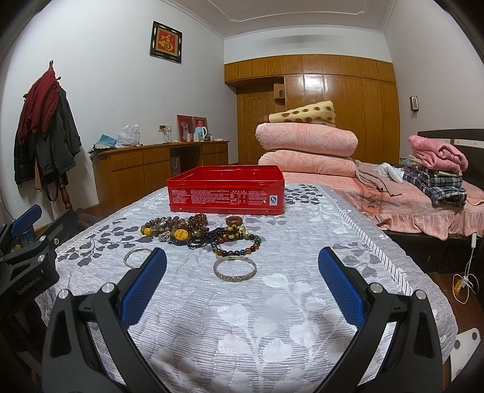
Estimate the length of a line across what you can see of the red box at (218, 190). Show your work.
Real size ≈ 23.6 cm
Edges: (168, 190), (284, 190)
Size in the image = 284 - 168 = 116 px
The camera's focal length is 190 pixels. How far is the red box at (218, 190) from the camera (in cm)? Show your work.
Distance = focal length * real size / size in the image = 190 * 23.6 / 116 = 38.7 cm
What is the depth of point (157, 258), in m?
0.10
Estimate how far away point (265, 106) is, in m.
3.74
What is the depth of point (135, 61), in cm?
157.1
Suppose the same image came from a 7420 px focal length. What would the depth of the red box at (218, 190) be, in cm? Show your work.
Distance = focal length * real size / size in the image = 7420 * 23.6 / 116 = 1509.6 cm
